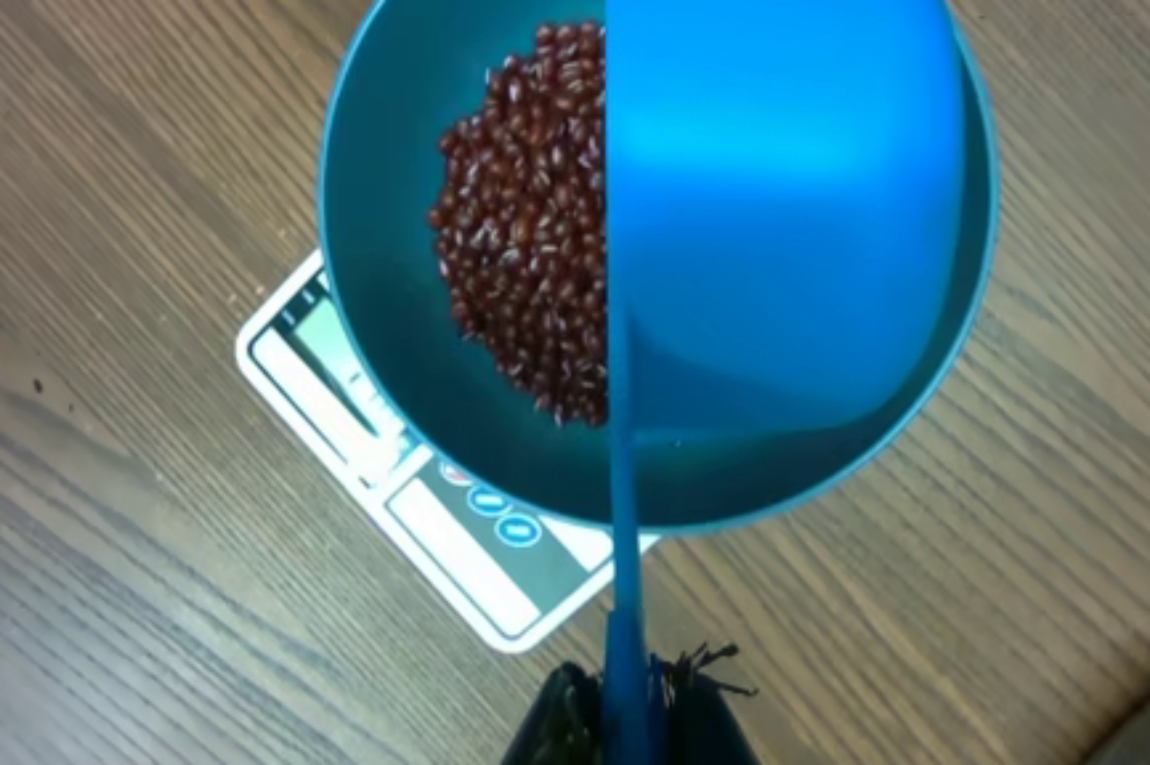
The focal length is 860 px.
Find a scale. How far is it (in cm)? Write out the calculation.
Position in the image: (513, 564)
Edges: (263, 304), (573, 614)
Size in pixels = √((573 − 263)² + (614 − 304)²) = 438 px
Real size ≈ 15.4 cm
Distance = focal length × real size / size in pixels = 860 × 15.4 / 438 = 30.2 cm
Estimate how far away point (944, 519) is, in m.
0.314
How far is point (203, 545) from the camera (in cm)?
32.1
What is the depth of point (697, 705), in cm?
8.2
